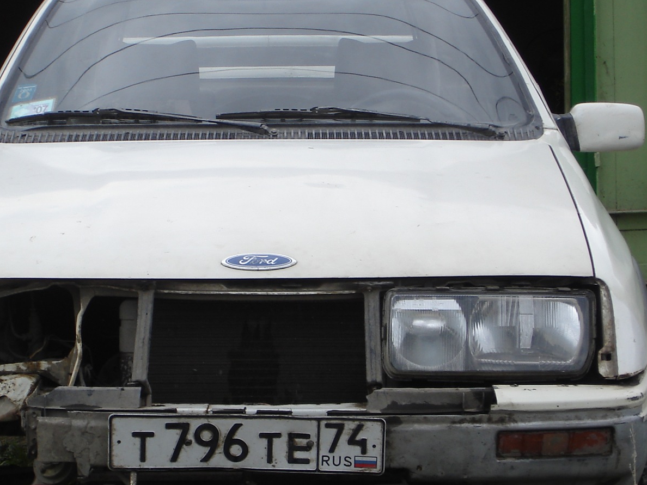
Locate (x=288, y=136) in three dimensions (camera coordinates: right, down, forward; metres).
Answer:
(-0.09, -0.28, 2.75)

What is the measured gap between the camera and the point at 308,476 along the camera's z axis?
210 cm

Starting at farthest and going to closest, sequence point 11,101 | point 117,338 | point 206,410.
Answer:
1. point 11,101
2. point 117,338
3. point 206,410

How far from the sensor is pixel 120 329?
2268 millimetres

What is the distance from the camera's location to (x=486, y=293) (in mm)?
2133

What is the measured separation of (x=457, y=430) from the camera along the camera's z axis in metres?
2.03

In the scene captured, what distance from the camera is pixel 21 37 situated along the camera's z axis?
3214 mm

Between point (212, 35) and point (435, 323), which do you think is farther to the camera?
point (212, 35)

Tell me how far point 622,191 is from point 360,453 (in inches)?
167

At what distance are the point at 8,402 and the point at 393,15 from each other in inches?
70.9

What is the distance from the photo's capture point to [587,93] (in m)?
5.83

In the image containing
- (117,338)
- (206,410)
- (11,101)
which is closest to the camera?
(206,410)

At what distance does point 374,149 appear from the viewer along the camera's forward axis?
2681 millimetres

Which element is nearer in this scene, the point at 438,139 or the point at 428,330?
the point at 428,330

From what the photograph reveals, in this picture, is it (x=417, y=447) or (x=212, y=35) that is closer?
(x=417, y=447)

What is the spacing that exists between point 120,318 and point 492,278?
0.80 metres

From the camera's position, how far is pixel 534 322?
6.98 feet

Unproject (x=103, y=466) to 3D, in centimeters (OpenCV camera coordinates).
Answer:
(-44, 45, 202)

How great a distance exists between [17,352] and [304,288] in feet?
2.37

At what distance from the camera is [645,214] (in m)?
5.87

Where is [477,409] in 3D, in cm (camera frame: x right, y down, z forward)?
(31, 34, 206)

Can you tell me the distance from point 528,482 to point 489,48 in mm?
1537

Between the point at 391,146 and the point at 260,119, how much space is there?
387 millimetres
